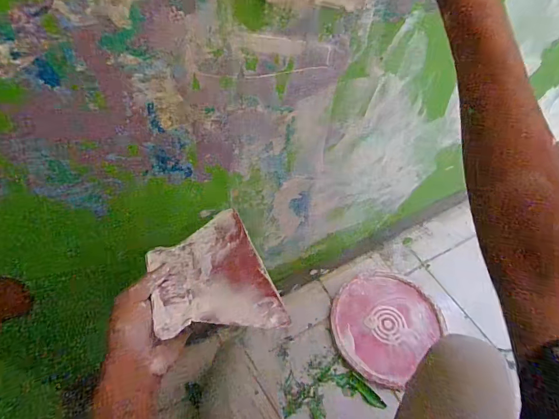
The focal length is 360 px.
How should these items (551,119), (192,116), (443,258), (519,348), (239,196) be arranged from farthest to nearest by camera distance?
1. (551,119)
2. (443,258)
3. (239,196)
4. (192,116)
5. (519,348)

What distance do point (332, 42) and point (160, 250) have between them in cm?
33.6

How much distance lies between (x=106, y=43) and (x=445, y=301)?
94.1 cm

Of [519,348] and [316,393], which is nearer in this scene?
[519,348]

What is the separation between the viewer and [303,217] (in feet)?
2.285

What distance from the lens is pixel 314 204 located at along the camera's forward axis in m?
0.683

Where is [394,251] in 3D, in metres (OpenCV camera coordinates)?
(0.337, 0.124, 1.013)

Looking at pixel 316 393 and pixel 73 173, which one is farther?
pixel 316 393

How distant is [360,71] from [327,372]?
0.663 meters

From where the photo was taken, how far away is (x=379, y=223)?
928 mm

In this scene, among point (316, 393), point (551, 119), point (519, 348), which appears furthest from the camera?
point (551, 119)

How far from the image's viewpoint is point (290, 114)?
475 millimetres

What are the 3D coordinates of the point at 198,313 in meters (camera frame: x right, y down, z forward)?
(-0.085, 0.111, 0.382)

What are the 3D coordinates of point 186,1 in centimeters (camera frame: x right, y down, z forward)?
(-8.0, -18.1, 31.5)

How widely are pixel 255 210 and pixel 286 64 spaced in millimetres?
249

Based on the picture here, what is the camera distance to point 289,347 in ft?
2.784

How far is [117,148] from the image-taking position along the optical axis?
0.389 metres

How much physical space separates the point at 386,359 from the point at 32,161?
0.806 m

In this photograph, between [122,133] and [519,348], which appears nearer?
[519,348]

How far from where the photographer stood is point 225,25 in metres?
0.347

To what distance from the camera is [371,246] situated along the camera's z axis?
0.993m

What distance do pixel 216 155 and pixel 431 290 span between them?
75.3cm

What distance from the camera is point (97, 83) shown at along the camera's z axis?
1.084 ft
